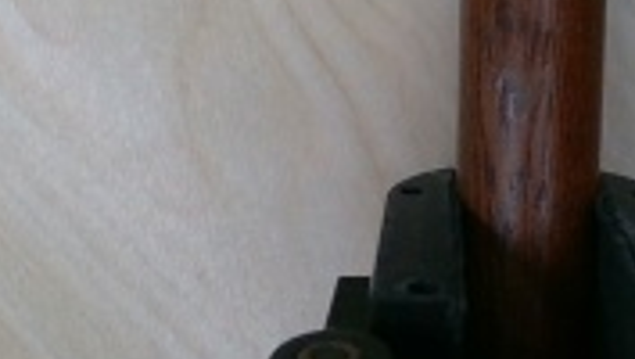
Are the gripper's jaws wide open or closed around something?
Closed around something
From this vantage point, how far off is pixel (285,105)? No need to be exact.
115 mm, roughly.
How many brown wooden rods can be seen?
There is one brown wooden rod.
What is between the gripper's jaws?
A brown wooden rod
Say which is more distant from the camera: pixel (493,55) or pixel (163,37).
The farther one is pixel (163,37).
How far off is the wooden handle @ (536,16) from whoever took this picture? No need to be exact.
Somewhere near 75 mm.
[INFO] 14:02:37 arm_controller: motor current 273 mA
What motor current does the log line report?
The log line reports a motor current of 273 mA.
